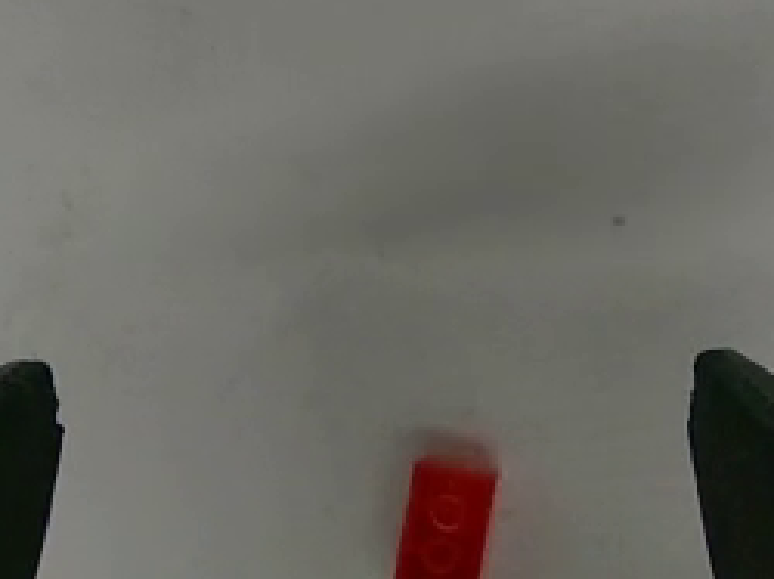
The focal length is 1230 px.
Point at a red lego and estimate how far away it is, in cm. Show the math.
Pixel: (447, 524)
Endpoints: (400, 541), (482, 556)
Size in pixels = √((482 - 400)² + (556 - 541)²) = 83 px
Real size ≈ 1.6 cm
Depth = focal length · real size / size in pixels = 1230 · 1.6 / 83 = 23.7 cm
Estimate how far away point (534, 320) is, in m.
0.224
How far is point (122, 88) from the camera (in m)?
0.229
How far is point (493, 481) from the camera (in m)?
0.227
